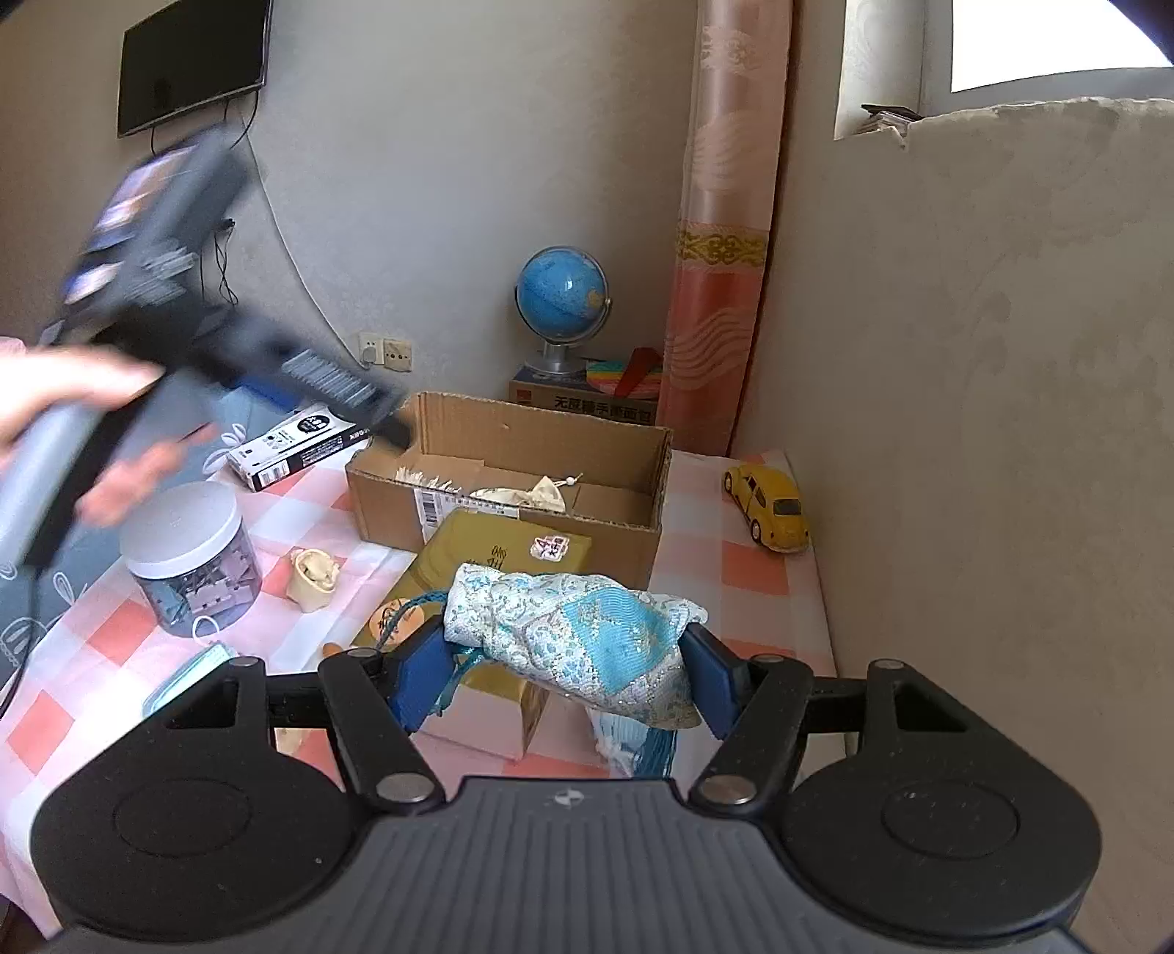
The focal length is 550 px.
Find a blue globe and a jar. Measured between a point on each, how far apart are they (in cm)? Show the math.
Blue globe: pixel (564, 303), depth ≈ 109.3 cm
Jar: pixel (185, 544), depth ≈ 29.0 cm
Offset in the image plane ≈ 50.4 cm
Depth offset = 109.3 − 29.0 = 80.3 cm
Total distance = √(offset in the image plane² + depth offset²) = √(50.4² + 80.3²) = 94.8 cm
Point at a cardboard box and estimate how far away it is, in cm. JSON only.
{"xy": [470, 442], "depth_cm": 49.1}
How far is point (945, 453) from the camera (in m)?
0.244
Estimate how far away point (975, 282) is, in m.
0.213
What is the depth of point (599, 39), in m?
0.907
